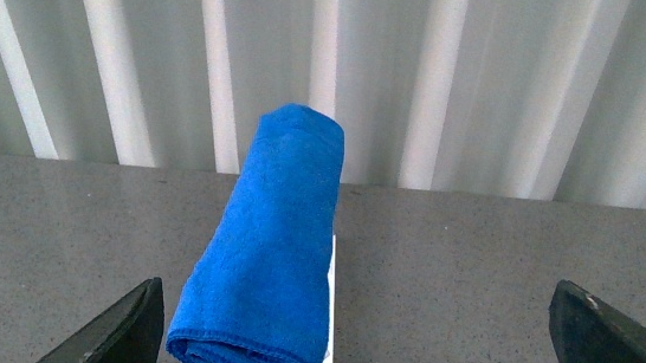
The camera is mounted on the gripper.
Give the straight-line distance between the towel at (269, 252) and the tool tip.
The gap is 21.8 centimeters.

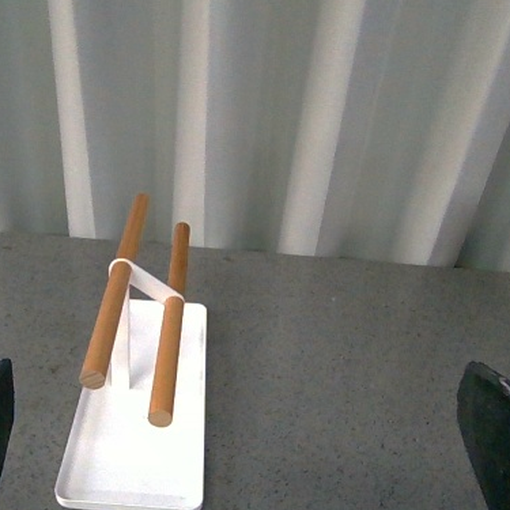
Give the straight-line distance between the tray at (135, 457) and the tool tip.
The gap is 35.0 centimeters.

